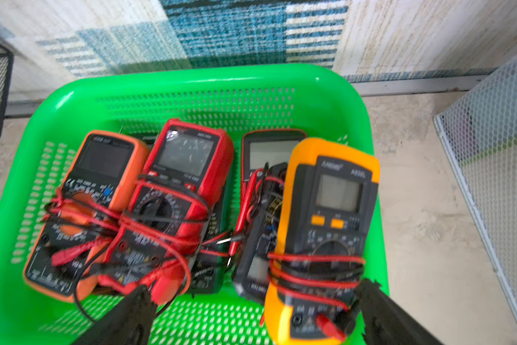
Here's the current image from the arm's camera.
(1) With the camera turning rightward, would whatever is at the centre of the current view leave the shot later or earlier than the red meter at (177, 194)? Answer in JSON.
Solution: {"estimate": "later"}
(2) Which direction, right or left, would the yellow ANENG multimeter travel in this view if relocated farther from the gripper on the same side? Answer in JSON.
Solution: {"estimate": "right"}
(3) In image pixel coordinates, with x growing rightward, does the yellow ANENG multimeter have a smaller x value than the red meter? Answer in JSON.
Solution: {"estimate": "no"}
